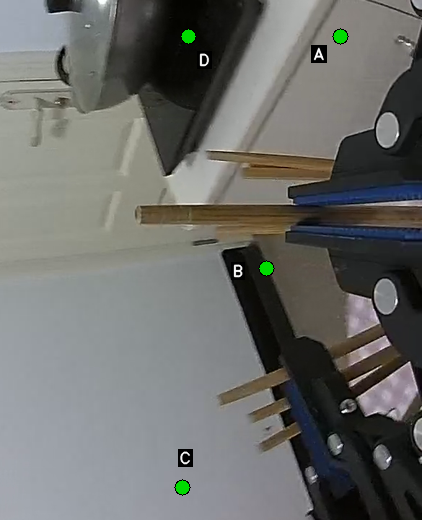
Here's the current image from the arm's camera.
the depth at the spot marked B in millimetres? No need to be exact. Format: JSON {"value_mm": 1861}
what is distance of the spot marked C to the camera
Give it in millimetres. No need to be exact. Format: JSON {"value_mm": 1430}
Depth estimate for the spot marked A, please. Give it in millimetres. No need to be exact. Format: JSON {"value_mm": 385}
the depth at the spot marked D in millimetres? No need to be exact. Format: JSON {"value_mm": 483}
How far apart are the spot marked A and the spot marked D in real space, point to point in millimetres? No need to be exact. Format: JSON {"value_mm": 190}
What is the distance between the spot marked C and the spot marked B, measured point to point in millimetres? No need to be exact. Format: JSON {"value_mm": 941}
